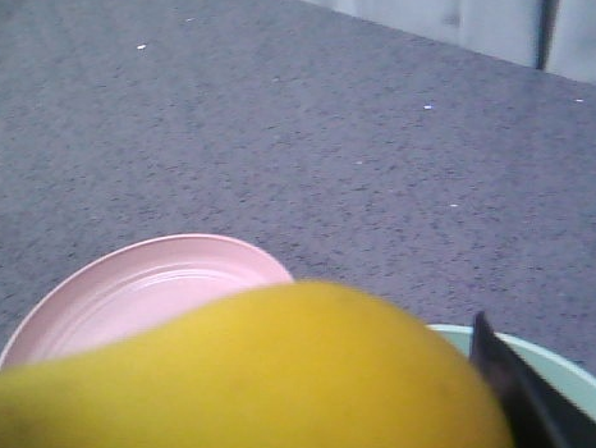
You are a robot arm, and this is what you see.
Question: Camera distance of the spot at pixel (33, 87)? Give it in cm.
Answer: The camera is 69.8 cm from the spot at pixel (33, 87).

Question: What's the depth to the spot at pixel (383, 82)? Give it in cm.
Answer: Depth: 61.4 cm.

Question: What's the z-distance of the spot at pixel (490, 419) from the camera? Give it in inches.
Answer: The depth is 3.2 in.

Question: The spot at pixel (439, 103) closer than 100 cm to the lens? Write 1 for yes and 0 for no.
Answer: 1

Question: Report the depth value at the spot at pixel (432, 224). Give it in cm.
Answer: Its depth is about 47.6 cm.

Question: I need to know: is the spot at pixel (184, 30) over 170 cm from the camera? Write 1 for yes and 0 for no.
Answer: 0

